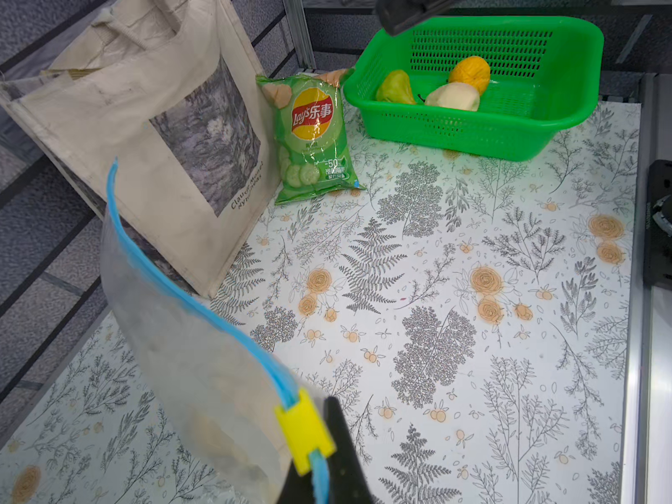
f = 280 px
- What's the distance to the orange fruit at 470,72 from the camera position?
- about 52.4 cm
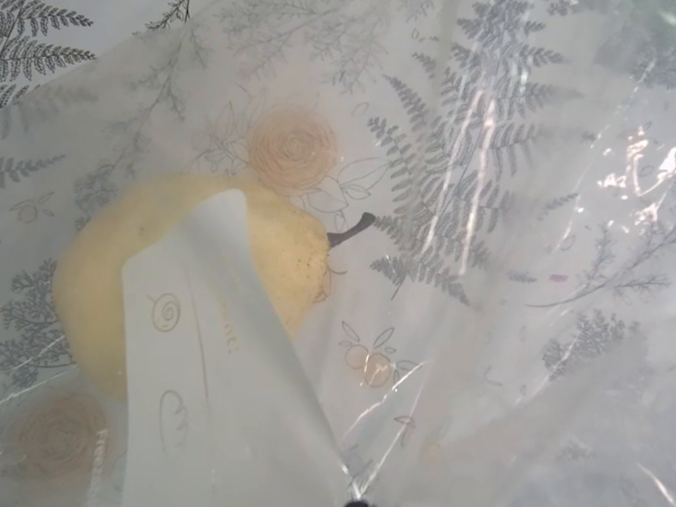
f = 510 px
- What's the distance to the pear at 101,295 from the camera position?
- about 16.6 cm
